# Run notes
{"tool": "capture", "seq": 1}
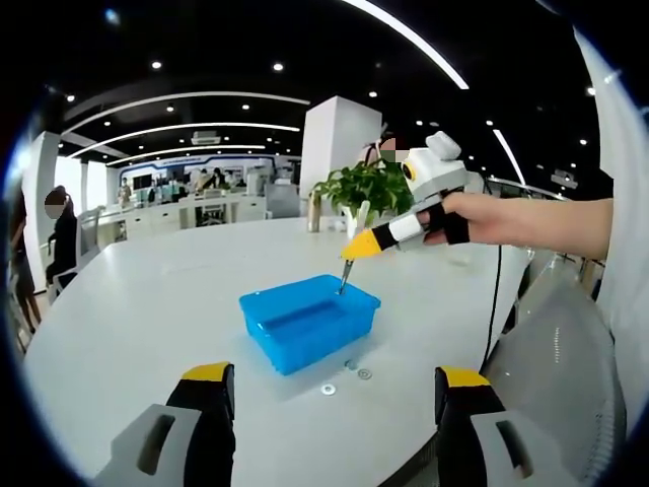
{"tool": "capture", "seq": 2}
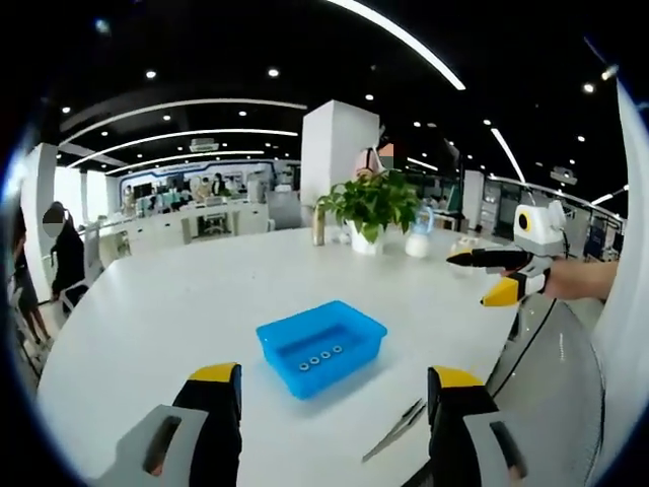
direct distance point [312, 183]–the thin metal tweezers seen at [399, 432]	338.5cm.
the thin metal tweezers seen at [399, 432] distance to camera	19.4cm.
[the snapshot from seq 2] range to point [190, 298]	44.9cm.
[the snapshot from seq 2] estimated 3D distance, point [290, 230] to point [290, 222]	149.2cm.
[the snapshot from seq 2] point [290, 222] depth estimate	261.4cm.
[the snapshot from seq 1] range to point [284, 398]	19.5cm.
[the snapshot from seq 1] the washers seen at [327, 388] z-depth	21.5cm.
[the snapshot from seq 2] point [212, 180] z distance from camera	429.4cm.
